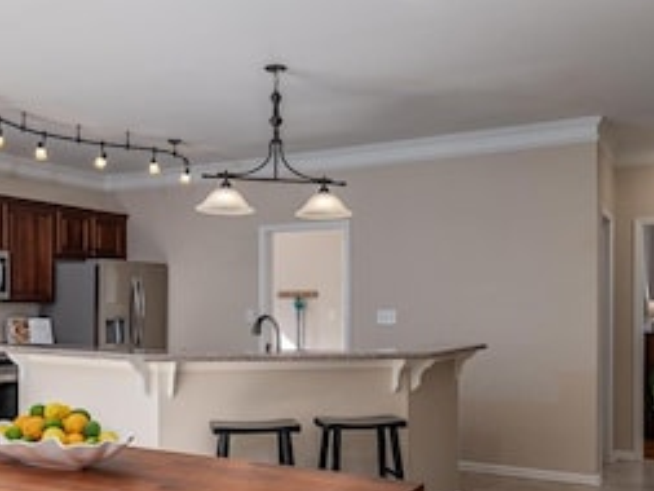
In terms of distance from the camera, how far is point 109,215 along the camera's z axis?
24.6 feet

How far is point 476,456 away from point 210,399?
110 inches

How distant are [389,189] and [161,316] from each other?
2565mm

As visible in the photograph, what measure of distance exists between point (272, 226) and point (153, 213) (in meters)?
1.35

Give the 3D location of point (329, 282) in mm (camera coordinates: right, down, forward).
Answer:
(10, 474, 9259)

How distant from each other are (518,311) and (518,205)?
802mm

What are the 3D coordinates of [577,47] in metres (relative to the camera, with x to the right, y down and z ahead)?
(1.28, -1.00, 4.20)

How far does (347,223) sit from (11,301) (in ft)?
10.0

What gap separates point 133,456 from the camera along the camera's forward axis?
209cm

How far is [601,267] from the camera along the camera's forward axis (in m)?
5.95

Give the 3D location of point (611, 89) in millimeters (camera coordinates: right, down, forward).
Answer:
(1719, -934, 4948)

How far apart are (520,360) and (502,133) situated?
1724mm

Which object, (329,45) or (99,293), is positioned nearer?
(329,45)

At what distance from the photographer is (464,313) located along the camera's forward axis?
6.15 metres

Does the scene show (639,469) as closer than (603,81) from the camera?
No

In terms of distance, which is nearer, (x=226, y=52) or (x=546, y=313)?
(x=226, y=52)

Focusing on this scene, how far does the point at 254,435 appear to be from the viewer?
4131mm

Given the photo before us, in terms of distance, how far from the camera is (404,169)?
6.45m

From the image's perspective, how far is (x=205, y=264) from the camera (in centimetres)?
738

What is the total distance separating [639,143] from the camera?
6471 millimetres

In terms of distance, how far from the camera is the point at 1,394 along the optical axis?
602 centimetres

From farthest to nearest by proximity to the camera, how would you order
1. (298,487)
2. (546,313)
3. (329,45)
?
(546,313)
(329,45)
(298,487)

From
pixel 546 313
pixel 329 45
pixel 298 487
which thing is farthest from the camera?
pixel 546 313
